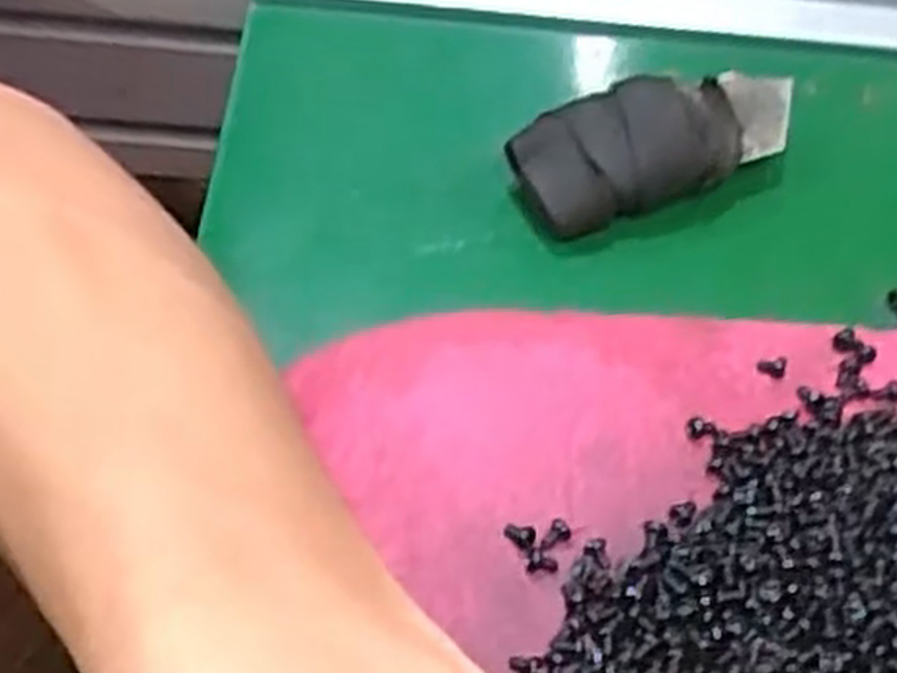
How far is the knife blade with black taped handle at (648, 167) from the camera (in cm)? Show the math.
Edges: (518, 194), (793, 84)
Real size ≈ 7.3 cm
Size in the image = √((793 - 518)² + (194 - 84)²) = 296 px
Focal length ≈ 1210 px
Depth = focal length · real size / size in the image = 1210 · 7.3 / 296 = 29.8 cm
